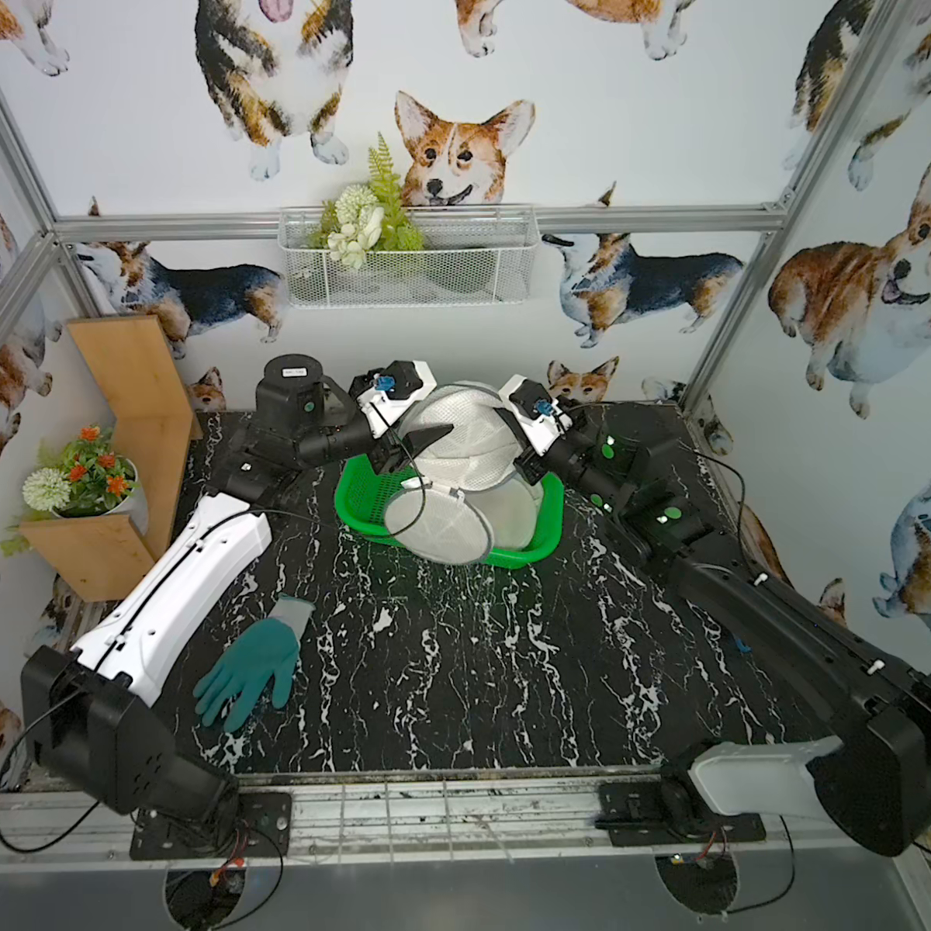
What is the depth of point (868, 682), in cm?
43.1
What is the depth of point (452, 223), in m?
0.93
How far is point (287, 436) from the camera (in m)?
0.56
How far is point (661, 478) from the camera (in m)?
0.57
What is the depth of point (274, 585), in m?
0.98
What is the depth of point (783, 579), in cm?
100.8
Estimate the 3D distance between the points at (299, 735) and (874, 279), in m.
1.03
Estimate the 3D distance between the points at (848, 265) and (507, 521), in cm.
63.7
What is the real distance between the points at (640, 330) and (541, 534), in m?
0.47
